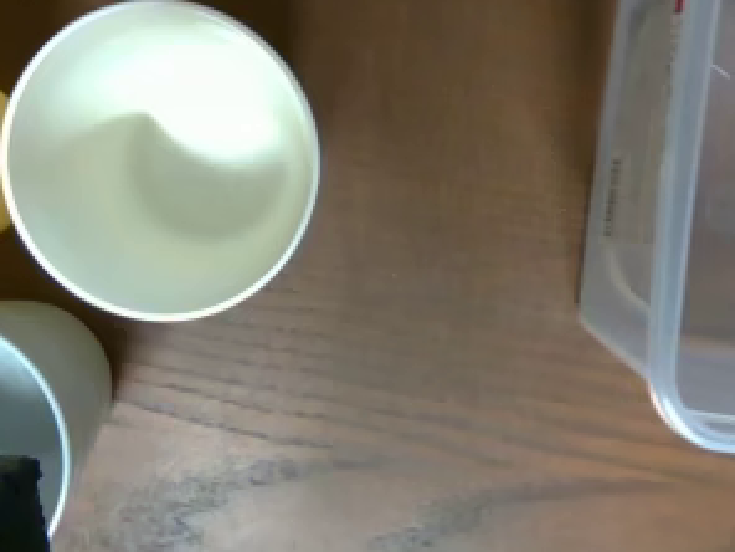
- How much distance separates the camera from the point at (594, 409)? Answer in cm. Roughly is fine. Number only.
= 30
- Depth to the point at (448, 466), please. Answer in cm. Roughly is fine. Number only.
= 30
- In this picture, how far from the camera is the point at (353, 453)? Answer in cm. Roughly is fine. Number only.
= 29
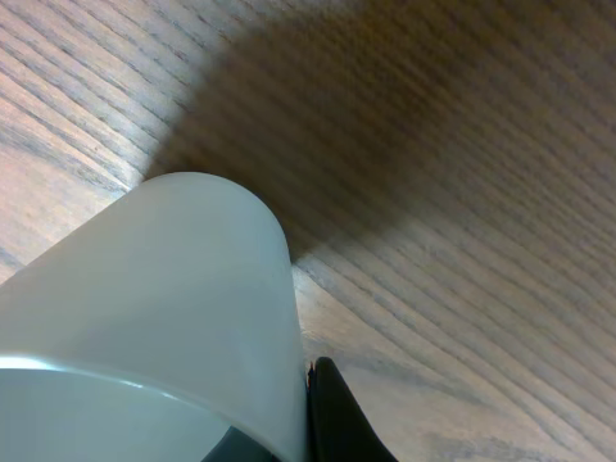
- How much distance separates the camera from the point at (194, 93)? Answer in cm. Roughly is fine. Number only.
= 12
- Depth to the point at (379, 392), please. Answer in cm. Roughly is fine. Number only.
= 17
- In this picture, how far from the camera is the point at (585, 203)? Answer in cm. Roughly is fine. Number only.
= 12
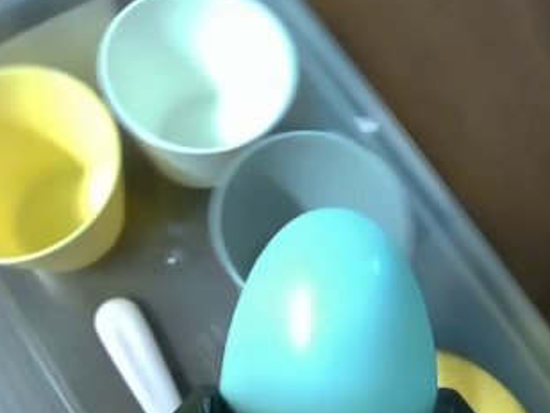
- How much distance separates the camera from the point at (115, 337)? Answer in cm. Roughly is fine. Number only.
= 29
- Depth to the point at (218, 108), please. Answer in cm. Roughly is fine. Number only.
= 25
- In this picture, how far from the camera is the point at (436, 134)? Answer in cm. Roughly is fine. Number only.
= 34
